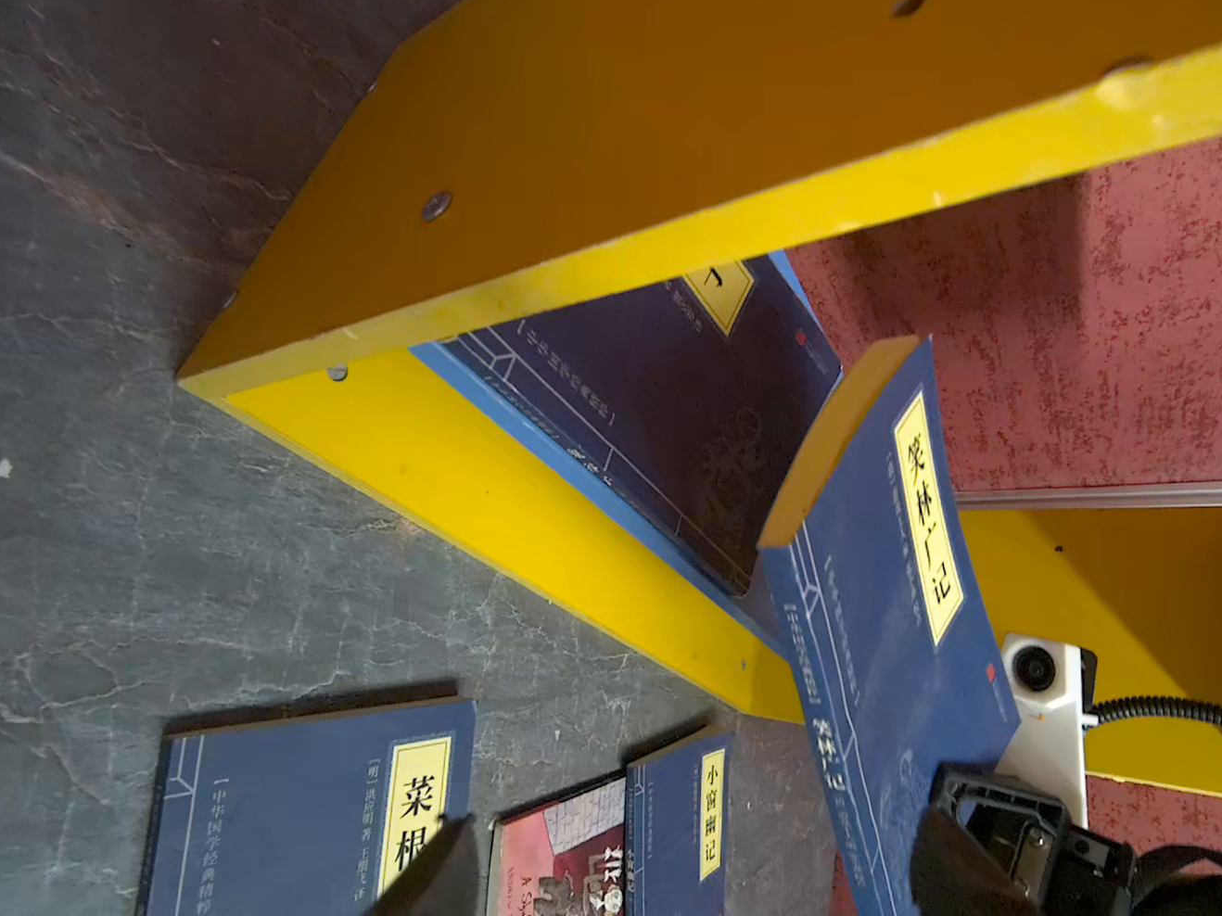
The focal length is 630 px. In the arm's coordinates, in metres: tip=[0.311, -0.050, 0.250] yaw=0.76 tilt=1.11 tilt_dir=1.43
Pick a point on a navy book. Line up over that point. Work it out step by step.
Navy book: at (883, 630)
Going straight down, the gripper lands at: (111, 691)
Error right in the picture ≈ 0.131 m
Error up in the picture ≈ 0.020 m
Picture right, in the arm's axes = (cos(yaw), sin(yaw)) = (cos(0.76), sin(0.76)) = (0.725, 0.689)
Picture up, in the arm's axes = (-sin(yaw), cos(yaw)) = (-0.689, 0.725)
Move = error right × picture right + error up × picture up = 0.131 × (0.725, 0.689) + 0.020 × (-0.689, 0.725) = (0.081, 0.105) m
Goal = tip + move = (0.311, -0.050) + (0.081, 0.105) = (0.392, 0.055) m
Distance to move = √(0.081² + 0.105²) = 0.133 m
Lined up to begin with (within 0.02 m)? 0.133 ≥ 0.02, so no
